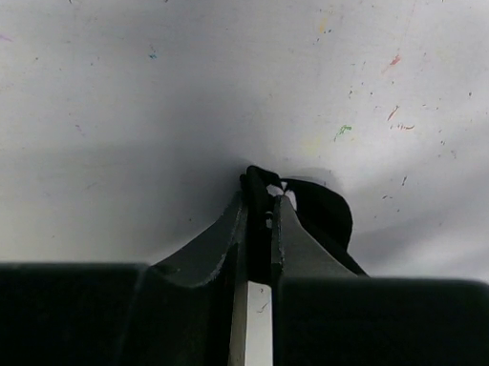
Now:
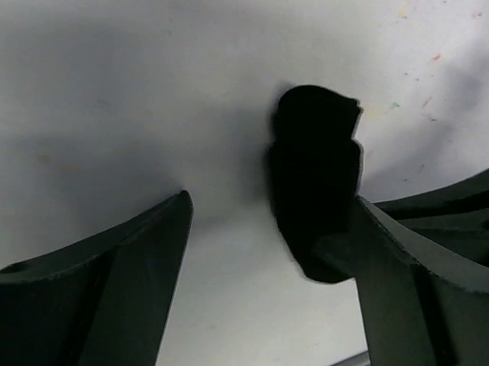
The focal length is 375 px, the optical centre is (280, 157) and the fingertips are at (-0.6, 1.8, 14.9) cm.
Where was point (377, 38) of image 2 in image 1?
[293, 67]
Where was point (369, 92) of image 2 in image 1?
[300, 127]
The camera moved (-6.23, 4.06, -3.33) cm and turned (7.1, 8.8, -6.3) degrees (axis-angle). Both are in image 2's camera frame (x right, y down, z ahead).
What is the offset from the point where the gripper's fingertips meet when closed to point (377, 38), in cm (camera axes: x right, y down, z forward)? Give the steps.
Same point in image 1: (293, 67)
Lens distortion: small
Corrected for the turn = (293, 67) rotated by (-7.1, -8.8, 6.3) degrees = (243, 113)
Shift in x = 243 - 377 = -134 px
Pixels from centre = 243 - 280 = -37 px
Depth = (focal length * move right - pixels from centre * move ahead) / shift = (375 * (-6.23) - (-37) * (-3.33)) / (-134) = (-2336.25 - 123.21) / (-134) = -2459.46 / (-134) = 18.4 cm
Right of the camera = (x - centre x) * depth / focal length = (377 - 280) * 18.4 / 375 = 4.8 cm
Down from the camera = (y - centre y) * depth / focal length = (38 - 157) * 18.4 / 375 = -5.8 cm
Offset = (right, down, depth) - fingertips = (4.8, -5.8, 18.4) - (-0.6, 1.8, 14.9) = (5.4, -7.6, 3.5) cm
Would the fingertips close on that exact spot? no
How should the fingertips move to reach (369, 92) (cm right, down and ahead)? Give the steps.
Same point in image 1: (300, 127)
Lens distortion: small
Corrected for the turn = (300, 127) rotated by (-7.1, -8.8, 6.3) degrees = (243, 173)
Shift in x = 243 - 369 = -126 px
Pixels from centre = 243 - 280 = -37 px
Depth = (focal length * move right - pixels from centre * move ahead) / shift = (375 * (-6.23) - (-37) * (-3.33)) / (-126) = (-2336.25 - 123.21) / (-126) = -2459.46 / (-126) = 19.5 cm
Right of the camera = (x - centre x) * depth / focal length = (369 - 280) * 19.5 / 375 = 4.6 cm
Down from the camera = (y - centre y) * depth / focal length = (92 - 157) * 19.5 / 375 = -3.4 cm
Offset = (right, down, depth) - fingertips = (4.6, -3.4, 19.5) - (-0.6, 1.8, 14.9) = (5.2, -5.2, 4.6) cm
Would the fingertips close on that exact spot? no
